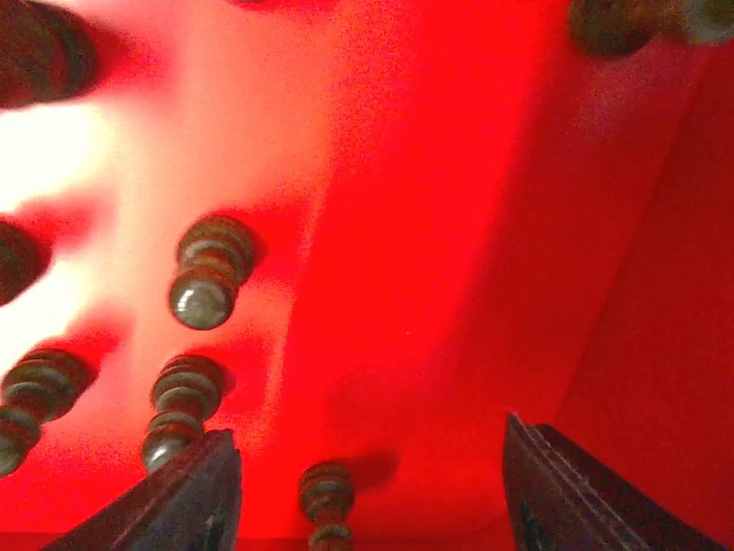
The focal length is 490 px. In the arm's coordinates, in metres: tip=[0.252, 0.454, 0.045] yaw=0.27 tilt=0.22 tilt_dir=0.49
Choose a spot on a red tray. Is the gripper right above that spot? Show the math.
Red tray: at (618, 230)
Spot straight below the gripper: (358, 373)
Gap right in the image ≈ 0.064 m
Gap up in the image ≈ 0.033 m
Image right, in the arm's axes = (cos(yaw), sin(yaw)) = (cos(0.27), sin(0.27)) = (0.964, 0.267)
Image up, in the arm's axes = (-sin(yaw), cos(yaw)) = (-0.267, 0.964)
Move = gap right * image right + gap up * image up = 0.064 * (0.964, 0.267) + 0.033 * (-0.267, 0.964) = (0.053, 0.049) m
Target = tip + move = (0.252, 0.454) + (0.053, 0.049) = (0.305, 0.503) m
Length of the move = sqrt(0.053^2 + 0.049^2) = 0.072 m
Lined up (within 0.02 m)? 0.072 >= 0.02, so no
